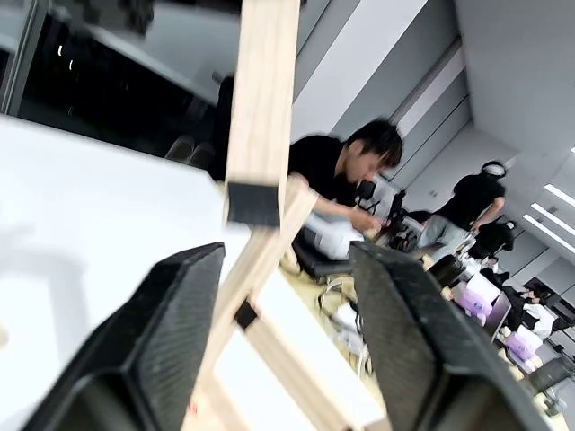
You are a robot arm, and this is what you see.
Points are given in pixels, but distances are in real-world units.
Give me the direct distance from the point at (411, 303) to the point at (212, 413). roughly 246 millimetres
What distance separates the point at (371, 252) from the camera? roughly 83 millimetres
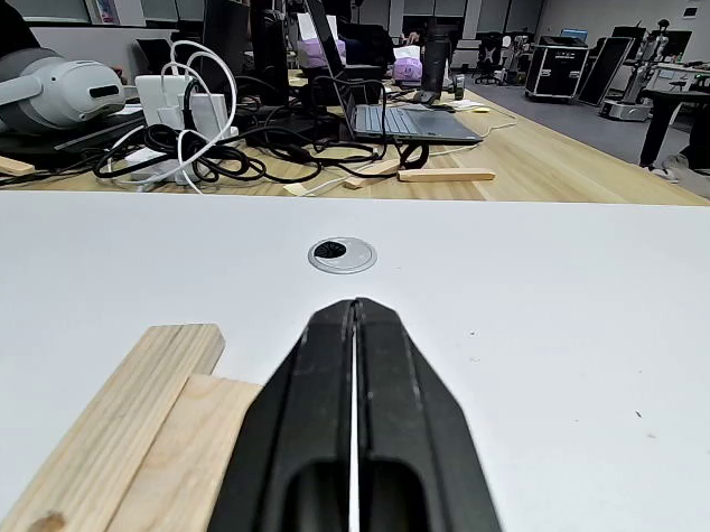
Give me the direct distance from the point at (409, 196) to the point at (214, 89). roughly 341 millimetres
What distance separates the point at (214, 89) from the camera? roughly 520 millimetres
